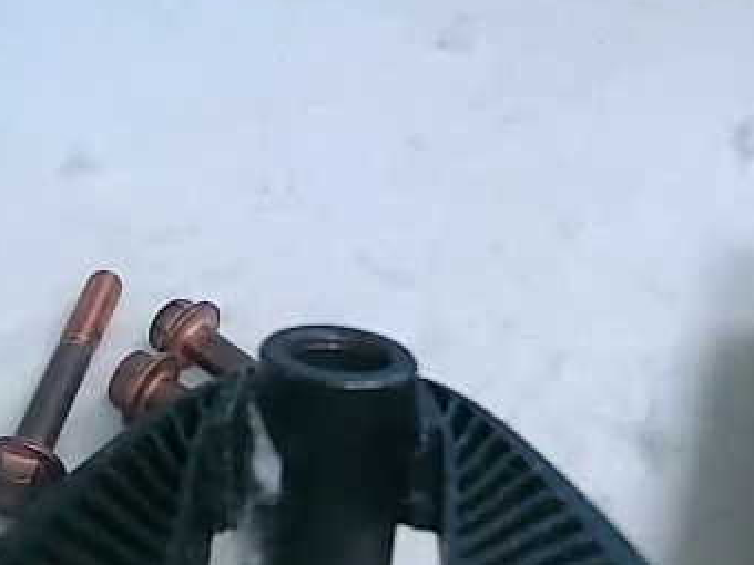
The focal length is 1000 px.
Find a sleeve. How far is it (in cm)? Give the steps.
Location: (327, 481)
Opposite edges: (254, 489), (409, 499)
Size in the image = √((409 - 254)² + (499 - 489)²) = 155 px
Actual size ≈ 2.0 cm
Distance = focal length · actual size / size in the image = 1000 · 2.0 / 155 = 12.9 cm
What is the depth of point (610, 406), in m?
0.250
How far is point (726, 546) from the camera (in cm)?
22.2
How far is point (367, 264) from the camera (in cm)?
28.7
